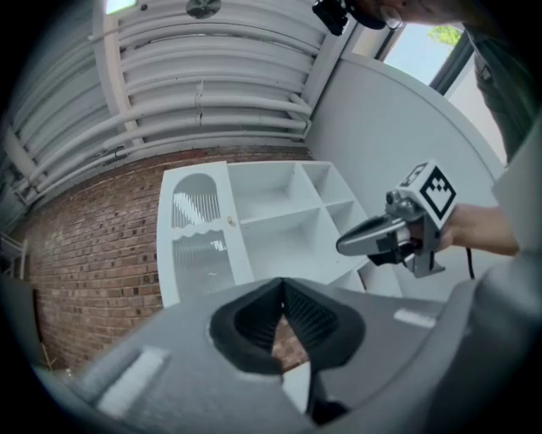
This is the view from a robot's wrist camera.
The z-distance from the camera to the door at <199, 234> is 39 cm.
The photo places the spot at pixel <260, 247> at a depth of 66 cm.
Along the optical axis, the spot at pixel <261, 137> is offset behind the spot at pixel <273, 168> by 56 cm.
